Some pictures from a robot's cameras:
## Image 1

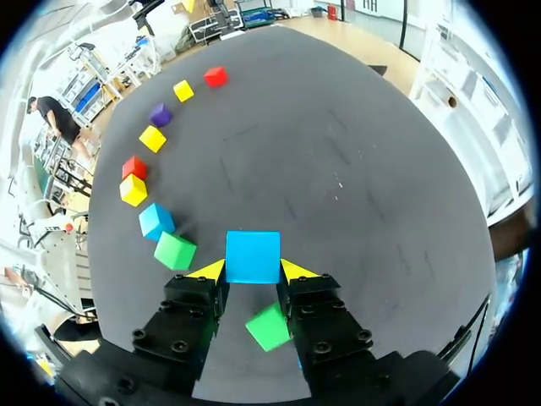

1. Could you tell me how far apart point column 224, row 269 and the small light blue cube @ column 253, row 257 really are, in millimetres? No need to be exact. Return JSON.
{"estimate_mm": 18}
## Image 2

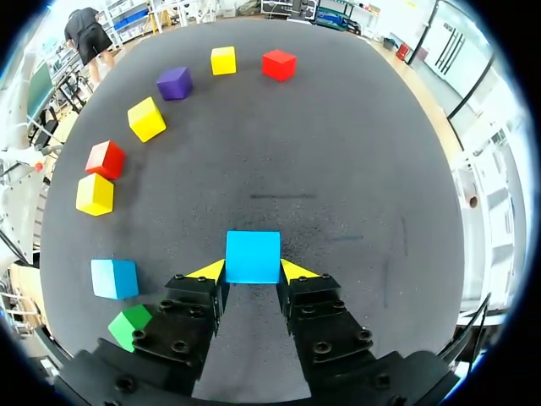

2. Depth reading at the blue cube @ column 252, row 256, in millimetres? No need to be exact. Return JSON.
{"estimate_mm": 93}
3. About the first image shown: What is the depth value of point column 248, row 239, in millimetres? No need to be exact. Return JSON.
{"estimate_mm": 98}
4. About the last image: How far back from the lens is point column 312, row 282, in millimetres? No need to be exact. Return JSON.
{"estimate_mm": 73}
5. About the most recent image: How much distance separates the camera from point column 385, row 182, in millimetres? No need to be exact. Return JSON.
{"estimate_mm": 147}
